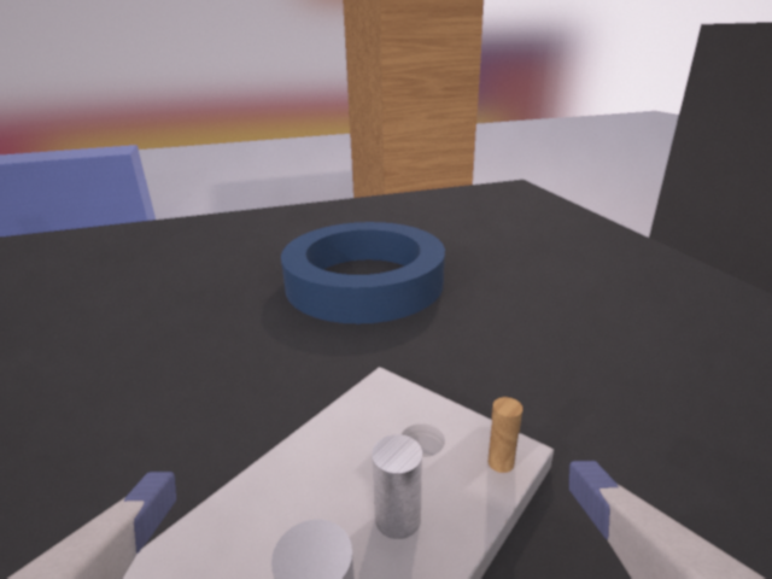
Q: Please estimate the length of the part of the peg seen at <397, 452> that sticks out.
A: 3 centimetres
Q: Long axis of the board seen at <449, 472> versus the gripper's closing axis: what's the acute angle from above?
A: 49 deg
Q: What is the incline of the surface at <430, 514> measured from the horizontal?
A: 0 deg
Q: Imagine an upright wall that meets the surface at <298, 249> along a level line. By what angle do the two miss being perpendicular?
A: 0 deg
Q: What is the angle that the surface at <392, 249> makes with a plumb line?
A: 0 deg
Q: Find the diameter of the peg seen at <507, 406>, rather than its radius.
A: 1 centimetre
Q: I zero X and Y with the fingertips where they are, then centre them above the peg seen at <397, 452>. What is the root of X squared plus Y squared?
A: 2 centimetres
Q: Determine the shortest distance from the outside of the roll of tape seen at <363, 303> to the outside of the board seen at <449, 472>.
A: 6 centimetres
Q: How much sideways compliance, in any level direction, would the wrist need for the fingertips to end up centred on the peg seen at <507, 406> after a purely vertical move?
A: 6 centimetres
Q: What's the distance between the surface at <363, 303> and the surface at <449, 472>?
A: 13 centimetres
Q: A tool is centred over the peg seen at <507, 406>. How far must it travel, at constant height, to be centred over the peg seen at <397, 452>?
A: 4 centimetres
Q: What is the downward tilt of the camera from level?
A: 28 deg
